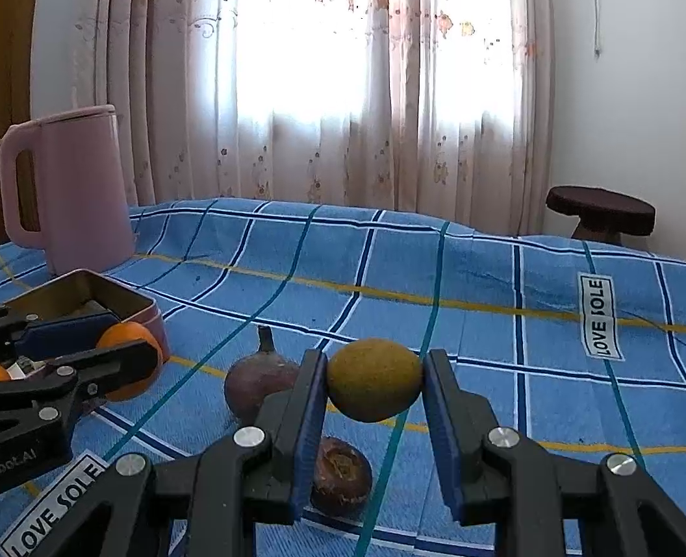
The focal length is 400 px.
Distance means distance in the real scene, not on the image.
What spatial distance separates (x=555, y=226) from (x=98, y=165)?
2373 mm

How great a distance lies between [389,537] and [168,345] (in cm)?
23.6

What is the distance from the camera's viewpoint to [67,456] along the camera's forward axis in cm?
9.6

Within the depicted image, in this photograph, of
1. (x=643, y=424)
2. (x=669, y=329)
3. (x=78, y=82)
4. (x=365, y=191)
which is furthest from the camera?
(x=365, y=191)

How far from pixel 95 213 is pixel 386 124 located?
3.776 feet

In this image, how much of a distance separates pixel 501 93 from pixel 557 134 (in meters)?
0.594

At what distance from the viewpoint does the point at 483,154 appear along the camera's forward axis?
1900 millimetres

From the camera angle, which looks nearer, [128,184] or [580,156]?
[128,184]

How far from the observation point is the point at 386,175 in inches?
56.70

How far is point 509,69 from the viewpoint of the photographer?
178.5 cm

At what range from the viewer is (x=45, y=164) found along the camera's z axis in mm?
390

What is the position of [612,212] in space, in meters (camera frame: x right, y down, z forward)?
(1.281, -0.303, 1.571)

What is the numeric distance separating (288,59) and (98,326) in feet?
4.001

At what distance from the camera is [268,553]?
0.496ft

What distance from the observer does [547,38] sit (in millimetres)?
1801

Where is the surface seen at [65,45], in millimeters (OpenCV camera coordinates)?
(-757, -597, 730)

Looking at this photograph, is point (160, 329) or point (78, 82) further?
point (78, 82)

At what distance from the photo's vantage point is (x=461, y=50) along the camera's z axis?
1553 mm

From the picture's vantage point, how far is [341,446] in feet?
0.617

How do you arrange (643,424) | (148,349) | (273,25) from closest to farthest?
(148,349)
(643,424)
(273,25)

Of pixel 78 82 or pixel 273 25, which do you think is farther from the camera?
pixel 273 25

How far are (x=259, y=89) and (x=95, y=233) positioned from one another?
33.68 inches

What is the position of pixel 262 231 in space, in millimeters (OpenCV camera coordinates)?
(-95, -55, 464)
